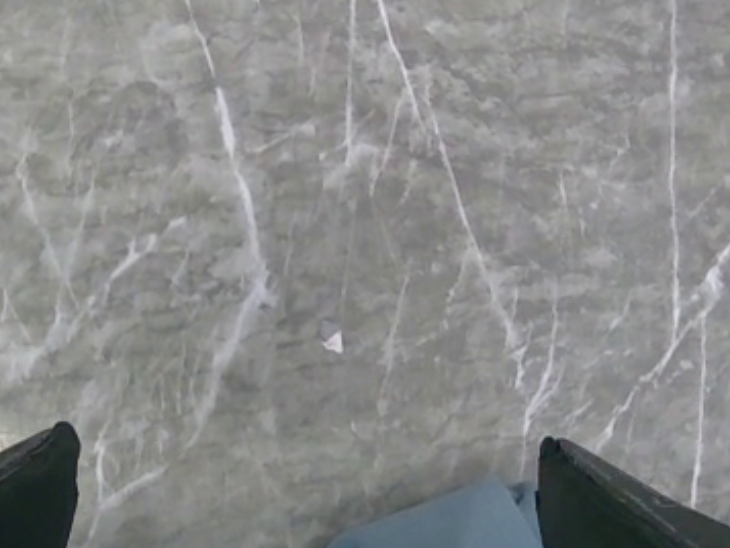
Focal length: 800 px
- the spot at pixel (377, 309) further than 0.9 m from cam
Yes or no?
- no
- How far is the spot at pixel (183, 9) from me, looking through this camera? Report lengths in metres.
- The depth is 0.377 m.
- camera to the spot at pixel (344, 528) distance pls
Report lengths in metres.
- Around 0.339 m.
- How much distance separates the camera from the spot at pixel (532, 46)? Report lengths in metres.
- Somewhere near 0.453 m.
